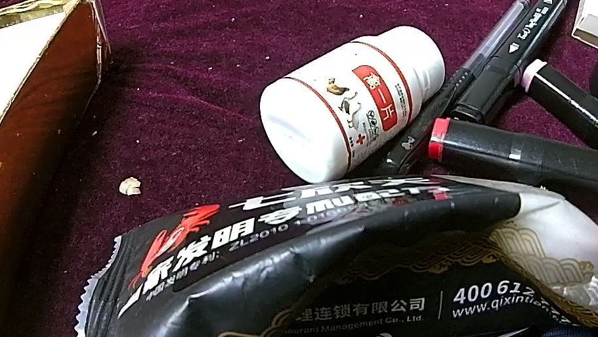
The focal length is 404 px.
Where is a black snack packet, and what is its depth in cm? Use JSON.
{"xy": [304, 293], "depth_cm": 6.6}
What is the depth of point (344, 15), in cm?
18.7
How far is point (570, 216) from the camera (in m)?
0.08
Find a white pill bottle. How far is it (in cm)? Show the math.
Location: (356, 102)
Endpoints: (330, 51), (382, 145)
Size in the image = √((382 − 330)² + (145 − 51)²) = 107 px
Physical size ≈ 3.2 cm
Distance from the camera = focal length × physical size ÷ size in the image = 404 × 3.2 ÷ 107 = 12.1 cm
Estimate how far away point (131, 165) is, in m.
0.14
